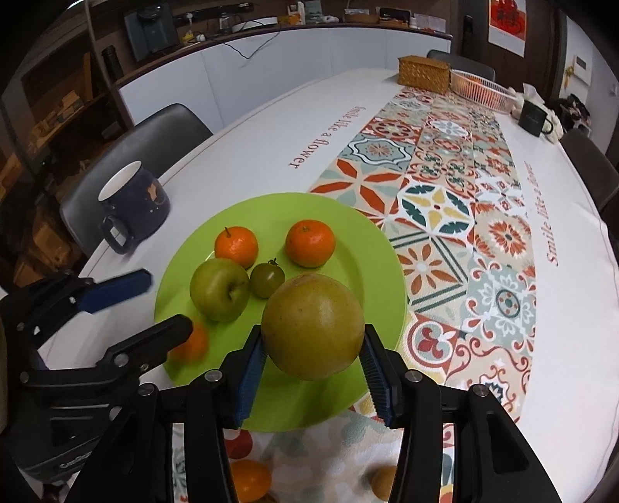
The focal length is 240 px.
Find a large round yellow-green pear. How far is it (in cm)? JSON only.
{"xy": [313, 326], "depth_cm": 9.0}
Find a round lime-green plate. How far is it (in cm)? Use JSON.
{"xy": [371, 247], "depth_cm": 19.9}
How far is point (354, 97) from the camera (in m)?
0.471
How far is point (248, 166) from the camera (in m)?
0.325
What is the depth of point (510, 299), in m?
0.172
